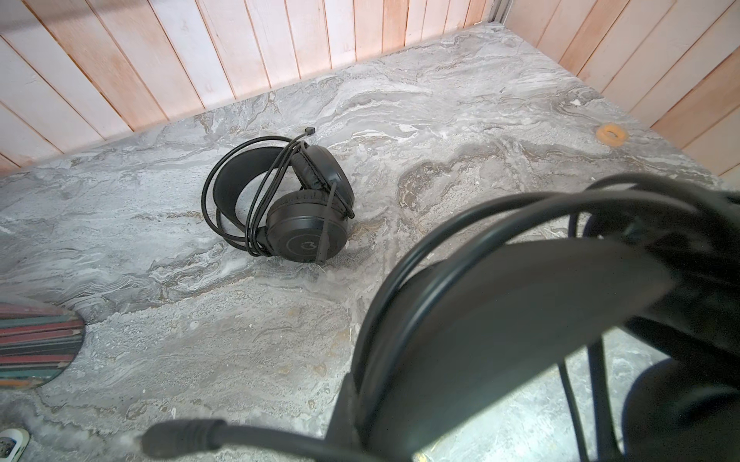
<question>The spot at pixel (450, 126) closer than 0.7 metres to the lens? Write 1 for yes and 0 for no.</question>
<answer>1</answer>
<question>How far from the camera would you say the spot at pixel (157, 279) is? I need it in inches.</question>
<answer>13.8 inches</answer>
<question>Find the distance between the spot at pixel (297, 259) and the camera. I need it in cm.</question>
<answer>34.0 centimetres</answer>
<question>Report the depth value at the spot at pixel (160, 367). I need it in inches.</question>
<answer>12.0 inches</answer>
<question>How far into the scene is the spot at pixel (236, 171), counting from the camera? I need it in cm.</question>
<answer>38.8 centimetres</answer>
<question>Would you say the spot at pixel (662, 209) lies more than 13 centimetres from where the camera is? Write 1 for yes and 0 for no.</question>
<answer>0</answer>
